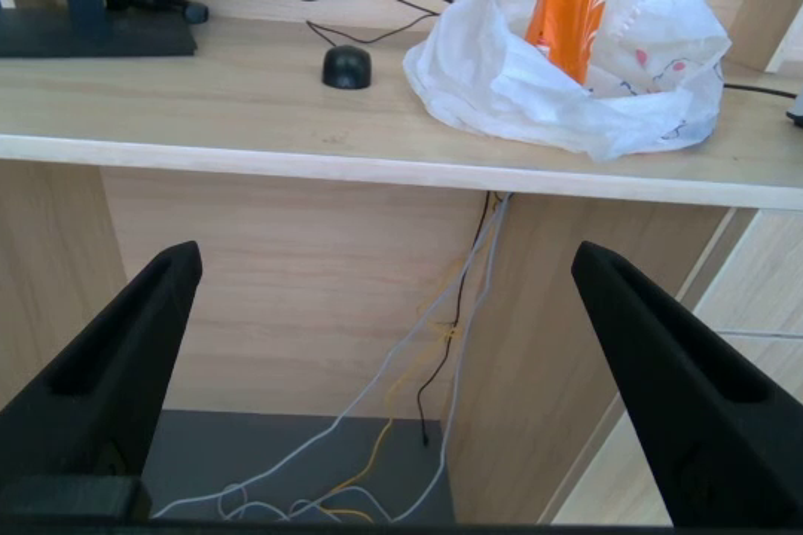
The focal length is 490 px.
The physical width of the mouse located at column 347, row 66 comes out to 4.9 centimeters.
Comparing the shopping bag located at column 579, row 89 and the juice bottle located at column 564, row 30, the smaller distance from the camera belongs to the shopping bag.
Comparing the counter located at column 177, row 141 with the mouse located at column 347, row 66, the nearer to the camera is the counter.
